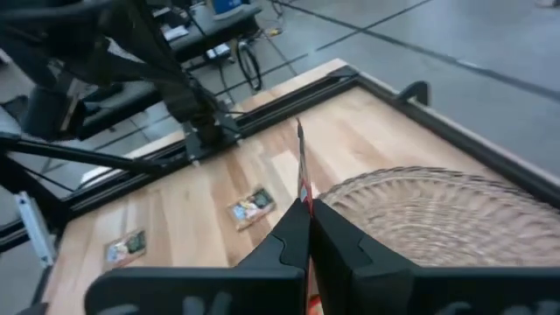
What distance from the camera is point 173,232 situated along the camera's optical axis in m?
0.49

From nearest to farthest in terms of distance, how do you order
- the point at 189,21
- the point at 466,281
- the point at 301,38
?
the point at 466,281 → the point at 189,21 → the point at 301,38

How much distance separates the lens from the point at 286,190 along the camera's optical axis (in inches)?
19.39

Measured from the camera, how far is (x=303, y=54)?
301.4cm

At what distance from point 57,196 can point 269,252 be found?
0.72 metres

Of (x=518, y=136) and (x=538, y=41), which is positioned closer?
(x=518, y=136)

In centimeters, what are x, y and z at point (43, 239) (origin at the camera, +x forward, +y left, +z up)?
(53.3, 44.9, -15.2)

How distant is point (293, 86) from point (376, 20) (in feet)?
9.66

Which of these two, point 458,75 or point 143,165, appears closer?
point 143,165

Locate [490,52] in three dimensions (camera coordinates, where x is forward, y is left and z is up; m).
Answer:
(2.104, -1.569, 0.800)

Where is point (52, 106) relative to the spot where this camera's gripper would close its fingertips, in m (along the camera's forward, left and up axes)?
(0.122, 0.198, 0.062)

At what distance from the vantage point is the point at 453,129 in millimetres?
461

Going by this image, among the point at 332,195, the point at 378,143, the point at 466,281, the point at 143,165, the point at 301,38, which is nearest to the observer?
the point at 466,281

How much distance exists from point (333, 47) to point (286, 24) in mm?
1310

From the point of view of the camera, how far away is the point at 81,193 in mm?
635

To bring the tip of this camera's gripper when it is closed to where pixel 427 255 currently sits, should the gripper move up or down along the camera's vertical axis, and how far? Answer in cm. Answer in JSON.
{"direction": "down", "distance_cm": 9.7}

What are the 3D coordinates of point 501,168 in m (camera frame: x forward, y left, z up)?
(0.387, -0.304, -0.013)

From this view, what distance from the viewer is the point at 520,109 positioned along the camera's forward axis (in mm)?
1610

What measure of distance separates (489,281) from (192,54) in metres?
1.00

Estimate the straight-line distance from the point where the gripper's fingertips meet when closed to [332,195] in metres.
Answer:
0.35

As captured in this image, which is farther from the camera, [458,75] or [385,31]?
[385,31]

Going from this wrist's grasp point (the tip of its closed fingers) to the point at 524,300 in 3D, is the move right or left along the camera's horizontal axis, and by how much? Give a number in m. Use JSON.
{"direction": "right", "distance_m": 0.021}

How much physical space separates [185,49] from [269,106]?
1.339 feet

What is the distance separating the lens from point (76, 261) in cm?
51.2

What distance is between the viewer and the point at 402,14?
3096 millimetres

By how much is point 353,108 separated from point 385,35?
8.569 feet

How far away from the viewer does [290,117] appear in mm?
656
